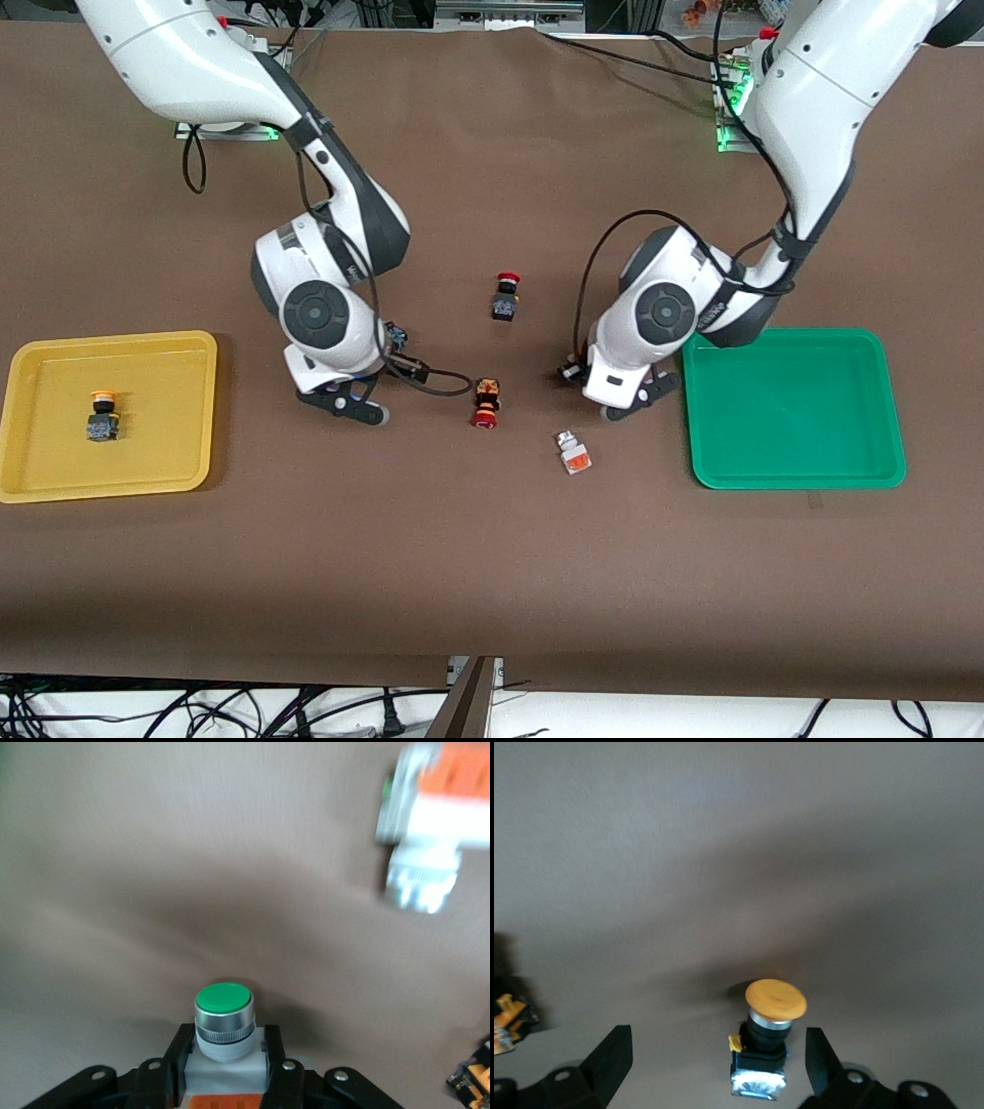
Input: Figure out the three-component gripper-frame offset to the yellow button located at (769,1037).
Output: right by 2.9 cm, down by 1.3 cm and forward by 2.2 cm
